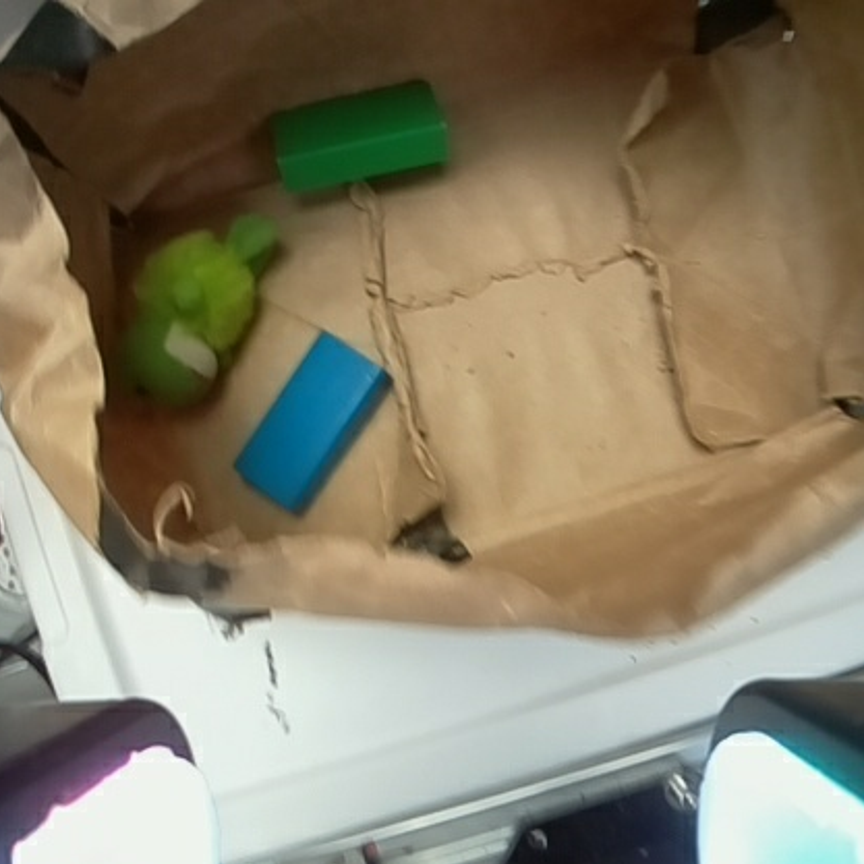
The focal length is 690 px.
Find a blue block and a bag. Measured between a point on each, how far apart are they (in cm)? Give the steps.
Blue block: pixel (311, 419), depth ~ 25.8 cm
Bag: pixel (36, 353), depth ~ 15.3 cm
Difference in the image plane ~ 4.5 cm
Depth difference = 25.8 - 15.3 = 10.5 cm
Distance = sqrt(difference in the image plane**2 + depth difference**2) = sqrt(4.5**2 + 10.5**2) = 11.4 cm
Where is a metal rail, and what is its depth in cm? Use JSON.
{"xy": [448, 846], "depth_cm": 27.8}
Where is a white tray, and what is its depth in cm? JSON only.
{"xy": [635, 684], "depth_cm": 27.2}
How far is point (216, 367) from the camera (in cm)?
26.0
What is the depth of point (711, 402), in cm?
26.5
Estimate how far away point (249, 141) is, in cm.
26.0
